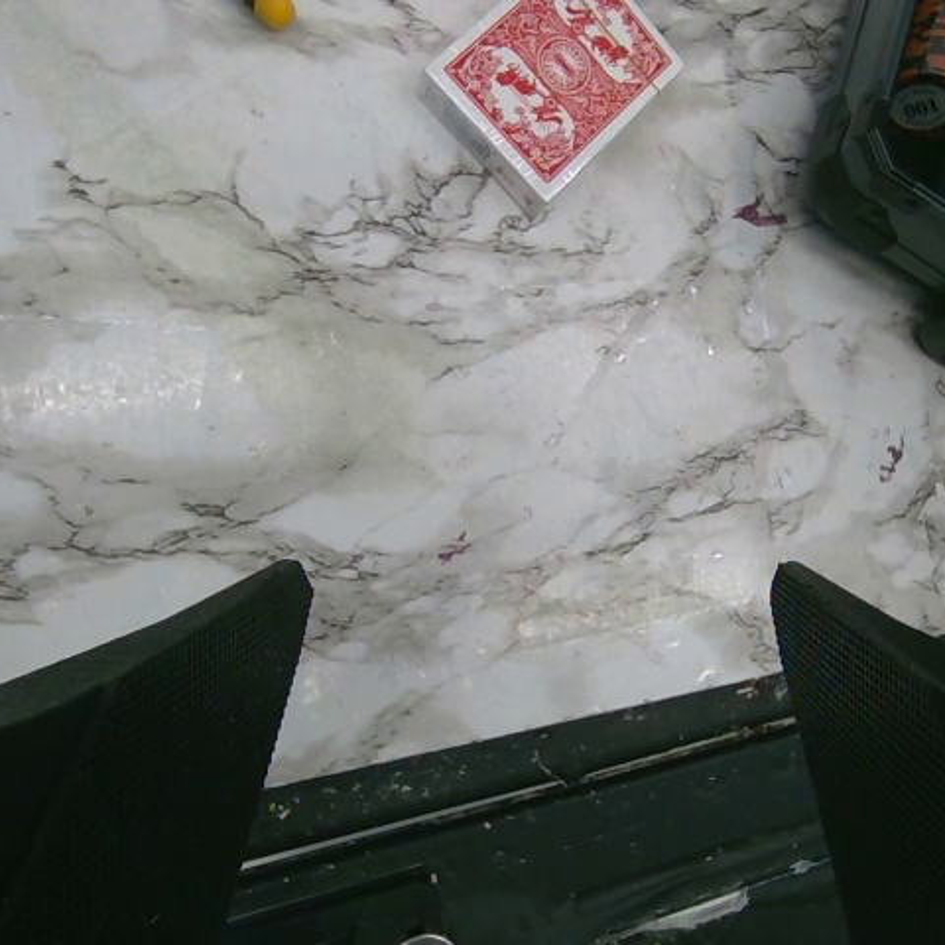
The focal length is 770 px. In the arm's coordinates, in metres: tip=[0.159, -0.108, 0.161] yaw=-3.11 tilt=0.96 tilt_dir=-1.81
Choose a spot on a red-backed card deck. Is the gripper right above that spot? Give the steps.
Red-backed card deck: at (542, 83)
Going straight down, the gripper lands at: (412, 547)
Error right in the image ~ 0.044 m
Error up in the image ~ 0.178 m
Image right, in the arm's axes = (cos(yaw), sin(yaw)) = (cos(-3.11), sin(-3.11)) = (-1.000, -0.032)
Image up, in the arm's axes = (-sin(yaw), cos(yaw)) = (0.032, -1.000)
Move = error right * image right + error up * image up = 0.044 * (-1.000, -0.032) + 0.178 * (0.032, -1.000) = (-0.038, -0.179) m
Goal = tip + move = (0.159, -0.108) + (-0.038, -0.179) = (0.121, -0.287) m
Distance to move = sqrt((-0.038)**2 + (-0.179)**2) = 0.183 m
Lined up (within 0.02 m)? 0.183 >= 0.02, so no
